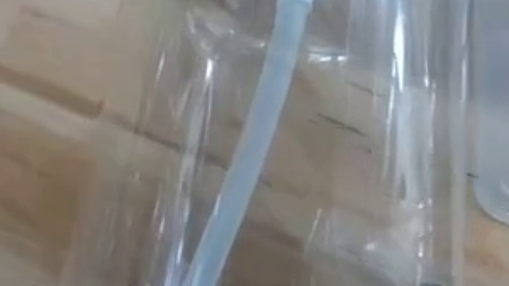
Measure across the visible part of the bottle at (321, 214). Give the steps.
Real size ≈ 10.2 cm
Edges: (82, 208), (464, 219)
Size in pixels = √((464 − 82)² + (219 − 208)²) = 382 px
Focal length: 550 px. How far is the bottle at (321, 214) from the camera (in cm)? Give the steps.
Distance = focal length × real size ÷ size in pixels = 550 × 10.2 ÷ 382 = 14.7 cm
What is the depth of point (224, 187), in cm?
14.5
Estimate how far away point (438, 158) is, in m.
0.148
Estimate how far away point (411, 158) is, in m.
0.147
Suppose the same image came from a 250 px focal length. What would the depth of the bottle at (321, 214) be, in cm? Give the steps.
Distance = focal length × real size ÷ size in pixels = 250 × 10.2 ÷ 382 = 6.7 cm
